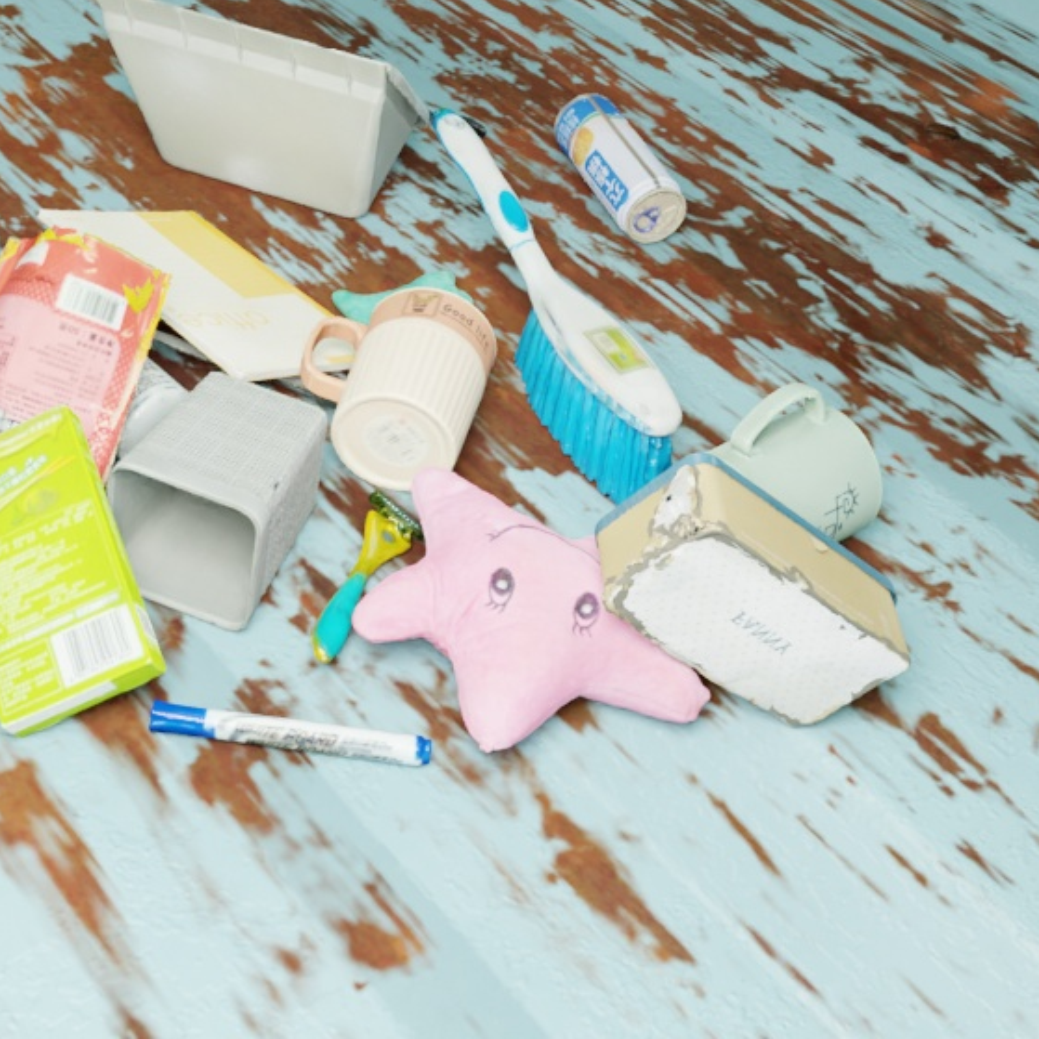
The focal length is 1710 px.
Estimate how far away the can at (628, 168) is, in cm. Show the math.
Edges: (569, 101), (669, 233)
True span ≈ 12.8 cm
Apparent span = √((669 - 569)² + (233 - 101)²) = 166 px
Depth = focal length · true span / apparent span = 1710 · 12.8 / 166 = 131.9 cm
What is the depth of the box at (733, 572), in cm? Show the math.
Edges: (622, 505), (876, 685)
True span ≈ 16.6 cm
Apparent span = √((876 - 622)² + (685 - 505)²) = 311 px
Depth = focal length · true span / apparent span = 1710 · 16.6 / 311 = 91.3 cm
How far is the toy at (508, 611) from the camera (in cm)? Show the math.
Edges: (418, 473), (691, 721)
True span ≈ 19.9 cm
Apparent span = √((691 - 418)² + (721 - 473)²) = 369 px
Depth = focal length · true span / apparent span = 1710 · 19.9 / 369 = 92.2 cm
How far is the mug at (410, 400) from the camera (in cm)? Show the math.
Edges: (329, 427), (498, 347)
True span ≈ 11.5 cm
Apparent span = √((498 - 329)² + (427 - 347)²) = 187 px
Depth = focal length · true span / apparent span = 1710 · 11.5 / 187 = 105.2 cm
